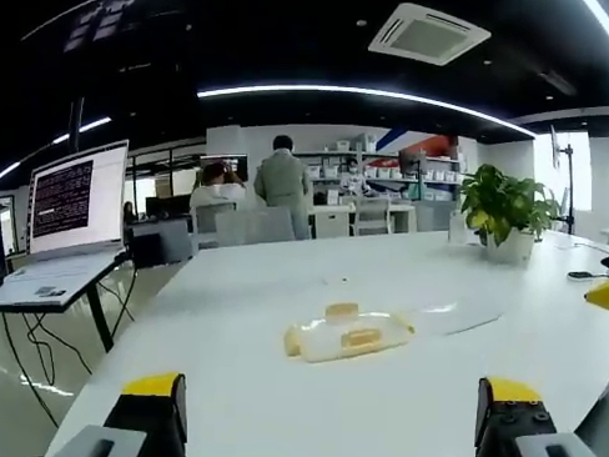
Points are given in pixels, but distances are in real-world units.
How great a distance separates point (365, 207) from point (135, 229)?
404.6 cm

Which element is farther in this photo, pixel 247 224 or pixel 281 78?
pixel 281 78

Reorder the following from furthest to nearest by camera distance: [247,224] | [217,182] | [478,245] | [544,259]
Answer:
1. [217,182]
2. [247,224]
3. [478,245]
4. [544,259]

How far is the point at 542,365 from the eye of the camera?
0.219 meters

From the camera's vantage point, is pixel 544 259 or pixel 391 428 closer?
pixel 391 428

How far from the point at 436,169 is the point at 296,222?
5173 millimetres

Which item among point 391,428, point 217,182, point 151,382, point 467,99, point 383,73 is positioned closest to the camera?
point 151,382

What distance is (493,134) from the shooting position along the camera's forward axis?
5.666m

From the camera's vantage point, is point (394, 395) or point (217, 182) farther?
point (217, 182)

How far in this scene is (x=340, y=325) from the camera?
0.423 meters

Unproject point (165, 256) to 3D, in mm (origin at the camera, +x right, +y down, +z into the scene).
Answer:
(-2565, 446, 4351)

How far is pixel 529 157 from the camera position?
4.808m

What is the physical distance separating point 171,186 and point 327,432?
20.350 ft

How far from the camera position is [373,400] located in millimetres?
248

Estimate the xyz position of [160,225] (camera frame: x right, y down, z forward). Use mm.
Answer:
(-2640, -118, 4321)

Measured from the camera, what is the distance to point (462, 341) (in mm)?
334

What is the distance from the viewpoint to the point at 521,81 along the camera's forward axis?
261.6 cm

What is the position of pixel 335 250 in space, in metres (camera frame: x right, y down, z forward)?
(0.119, 0.086, 1.031)

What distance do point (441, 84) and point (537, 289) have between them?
14.522ft

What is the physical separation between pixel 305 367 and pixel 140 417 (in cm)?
30.1

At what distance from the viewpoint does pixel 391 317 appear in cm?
43.9

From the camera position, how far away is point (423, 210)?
7.811ft

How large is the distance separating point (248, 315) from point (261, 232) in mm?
1094
